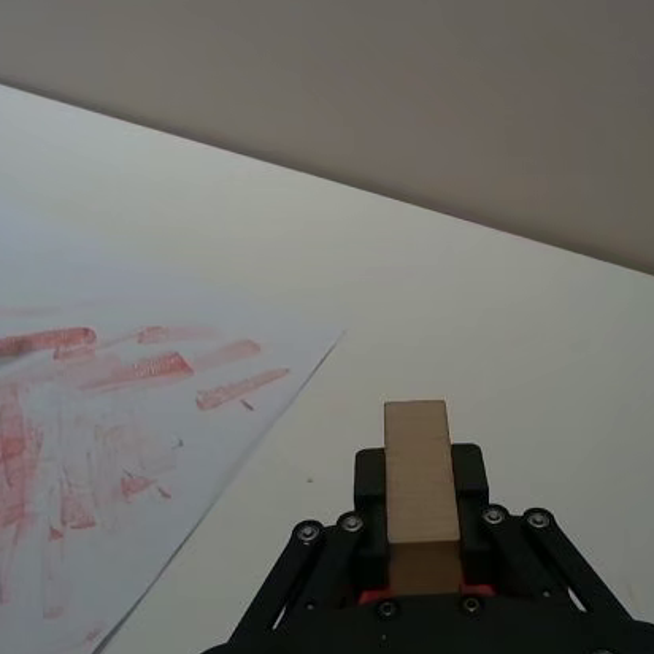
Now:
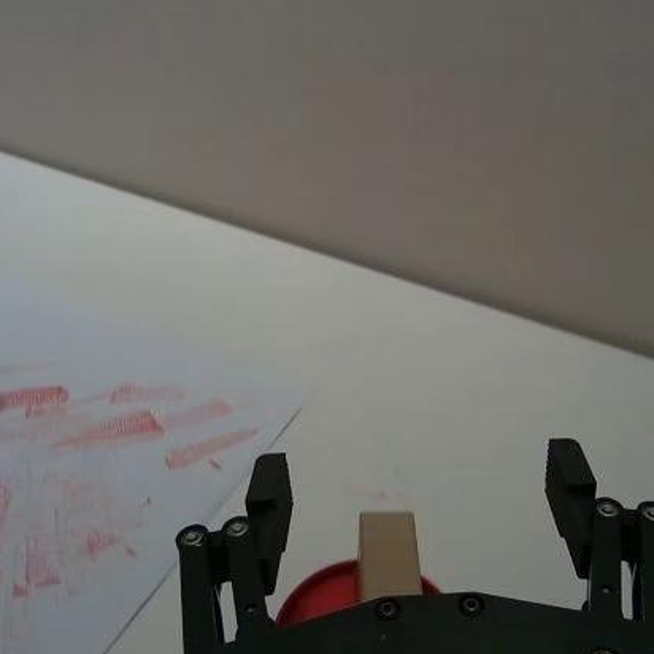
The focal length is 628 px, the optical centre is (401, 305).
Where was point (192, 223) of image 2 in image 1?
[215, 157]
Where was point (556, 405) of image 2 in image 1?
[600, 340]
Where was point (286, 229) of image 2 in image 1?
[312, 161]
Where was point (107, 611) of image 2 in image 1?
[143, 554]
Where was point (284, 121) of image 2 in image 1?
[307, 43]
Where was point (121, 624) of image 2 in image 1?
[158, 567]
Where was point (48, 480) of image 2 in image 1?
[79, 422]
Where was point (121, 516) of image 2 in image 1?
[154, 459]
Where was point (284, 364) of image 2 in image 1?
[315, 301]
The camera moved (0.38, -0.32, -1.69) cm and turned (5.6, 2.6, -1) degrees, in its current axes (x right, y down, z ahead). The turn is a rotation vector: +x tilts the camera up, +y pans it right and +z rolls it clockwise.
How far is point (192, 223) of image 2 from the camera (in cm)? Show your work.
In image 1: (215, 157)
Lens distortion: small
Without the rotation = (215, 157) rotated by (-5.6, -2.6, 1) degrees = (189, 215)
Shift in y = 215 - 223 = -8 px, too small to triangulate
Estimated depth ≈ 45.8 cm
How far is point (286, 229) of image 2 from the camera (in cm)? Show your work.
In image 1: (312, 161)
Lens distortion: small
Without the rotation = (312, 161) rotated by (-5.6, -2.6, 1) degrees = (287, 222)
Shift in y = 222 - 229 = -7 px, too small to triangulate
Estimated depth ≈ 45.8 cm
